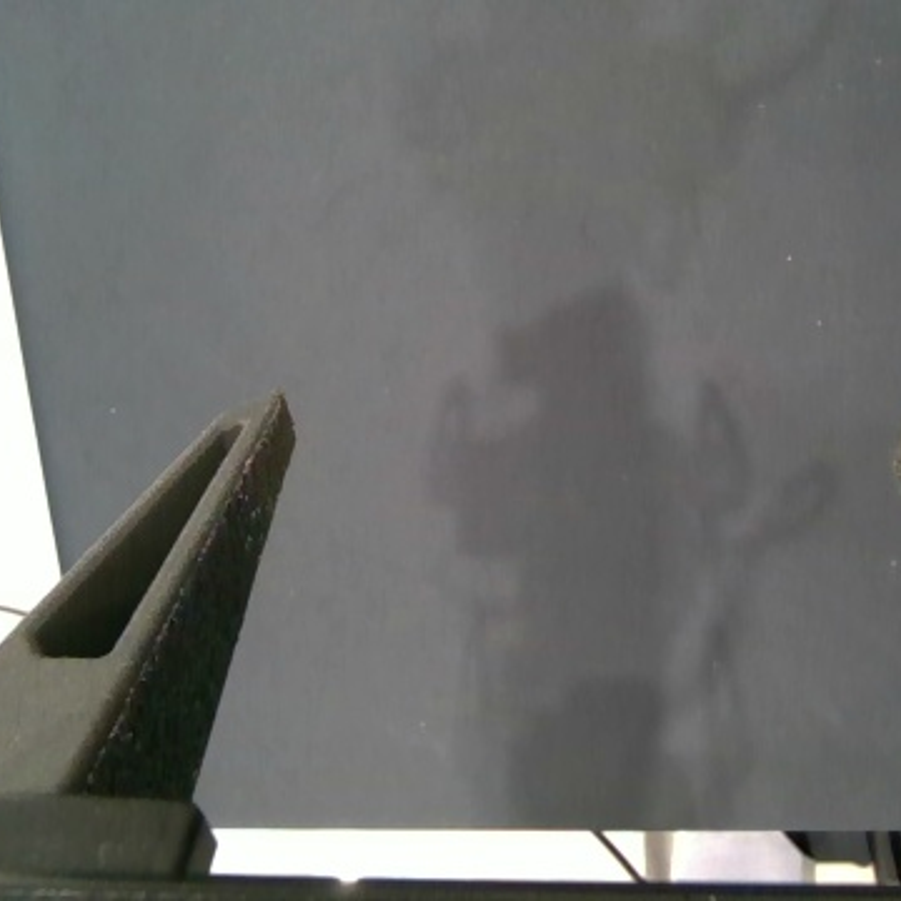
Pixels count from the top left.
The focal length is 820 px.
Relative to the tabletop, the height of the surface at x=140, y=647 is 262 mm.
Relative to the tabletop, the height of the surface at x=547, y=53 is 0 mm.
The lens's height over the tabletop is 330 mm.
